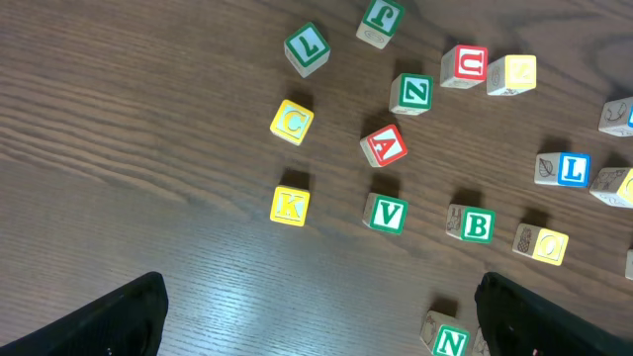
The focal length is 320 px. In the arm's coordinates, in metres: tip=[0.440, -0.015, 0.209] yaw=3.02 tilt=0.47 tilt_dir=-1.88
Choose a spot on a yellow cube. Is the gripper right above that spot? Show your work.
Yellow cube: at (293, 118)
Spot straight below the gripper: (297, 219)
Error right in the picture ≈ -0.004 m
Error up in the picture ≈ 0.086 m
Picture right, in the arm's axes = (cos(yaw), sin(yaw)) = (cos(3.02), sin(3.02)) = (-0.993, 0.121)
Picture up, in the arm's axes = (-sin(yaw), cos(yaw)) = (-0.121, -0.993)
Move = error right * picture right + error up * picture up = -0.004 * (-0.993, 0.121) + 0.086 * (-0.121, -0.993) = (-0.006, -0.086) m
Goal = tip + move = (0.440, -0.015) + (-0.006, -0.086) = (0.434, -0.101) m
Length of the move = sqrt((-0.006)^2 + (-0.086)^2) = 0.086 m
Lined up (within 0.02 m)? 0.086 >= 0.02, so no
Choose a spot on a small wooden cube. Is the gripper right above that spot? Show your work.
Small wooden cube: at (307, 47)
Spot straight below the gripper: (297, 219)
Error right in the picture ≈ 0.006 m
Error up in the picture ≈ 0.147 m
Picture right, in the arm's axes = (cos(yaw), sin(yaw)) = (cos(3.02), sin(3.02)) = (-0.993, 0.121)
Picture up, in the arm's axes = (-sin(yaw), cos(yaw)) = (-0.121, -0.993)
Move = error right * picture right + error up * picture up = 0.006 * (-0.993, 0.121) + 0.147 * (-0.121, -0.993) = (-0.024, -0.145) m
Goal = tip + move = (0.440, -0.015) + (-0.024, -0.145) = (0.416, -0.160) m
Length of the move = sqrt((-0.024)^2 + (-0.145)^2) = 0.147 m
Lined up (within 0.02 m)? 0.147 >= 0.02, so no
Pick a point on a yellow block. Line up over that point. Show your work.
Yellow block: at (552, 240)
Spot straight below the gripper: (297, 219)
Error right in the picture ≈ 0.235 m
Error up in the picture ≈ -0.021 m
Picture right, in the arm's axes = (cos(yaw), sin(yaw)) = (cos(3.02), sin(3.02)) = (-0.993, 0.121)
Picture up, in the arm's axes = (-sin(yaw), cos(yaw)) = (-0.121, -0.993)
Move = error right * picture right + error up * picture up = 0.235 * (-0.993, 0.121) + (-0.021) * (-0.121, -0.993) = (-0.231, 0.049) m
Goal = tip + move = (0.440, -0.015) + (-0.231, 0.049) = (0.209, 0.034) m
Length of the move = sqrt((-0.231)^2 + 0.049^2) = 0.236 m
Lined up to begin with (within 0.02 m)? 0.236 >= 0.02, so no
